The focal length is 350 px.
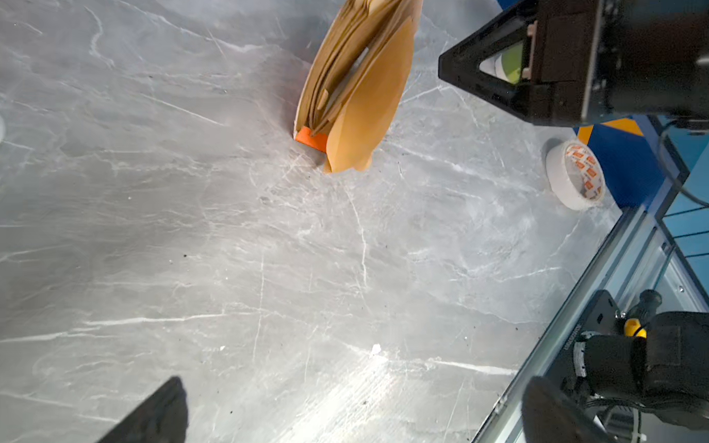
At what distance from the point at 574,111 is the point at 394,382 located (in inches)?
9.76

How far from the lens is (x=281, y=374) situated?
0.275 metres

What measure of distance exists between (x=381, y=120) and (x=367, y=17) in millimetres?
77

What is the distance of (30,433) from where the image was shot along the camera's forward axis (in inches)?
8.20

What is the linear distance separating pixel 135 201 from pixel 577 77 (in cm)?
28.4

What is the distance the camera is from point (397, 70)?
0.926 ft

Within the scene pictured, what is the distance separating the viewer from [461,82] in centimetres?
23.5

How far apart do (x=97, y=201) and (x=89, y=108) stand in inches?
2.68

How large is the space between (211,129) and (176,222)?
3.10 inches

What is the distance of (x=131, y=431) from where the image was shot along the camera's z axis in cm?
7.7

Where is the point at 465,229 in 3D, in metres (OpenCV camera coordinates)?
(0.125, 0.007, 0.391)

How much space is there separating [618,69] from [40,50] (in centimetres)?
36.9

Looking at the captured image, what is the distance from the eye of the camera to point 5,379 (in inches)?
8.19

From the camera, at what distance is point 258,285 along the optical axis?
0.281 metres

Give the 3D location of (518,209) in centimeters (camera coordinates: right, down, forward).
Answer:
(20.9, -1.5, 44.0)

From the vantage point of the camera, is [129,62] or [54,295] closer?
[54,295]

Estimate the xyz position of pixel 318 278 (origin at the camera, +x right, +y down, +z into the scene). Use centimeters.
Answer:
(-3.1, 4.5, 30.4)

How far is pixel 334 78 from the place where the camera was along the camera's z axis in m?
0.294

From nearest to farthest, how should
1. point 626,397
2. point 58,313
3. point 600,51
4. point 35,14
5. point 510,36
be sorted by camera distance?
point 600,51
point 510,36
point 58,313
point 35,14
point 626,397

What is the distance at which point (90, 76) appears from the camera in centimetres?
25.9

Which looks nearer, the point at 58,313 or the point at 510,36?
the point at 510,36

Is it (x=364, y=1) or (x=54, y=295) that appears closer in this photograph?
(x=54, y=295)

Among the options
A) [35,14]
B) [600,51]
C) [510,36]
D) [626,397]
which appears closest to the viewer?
[600,51]
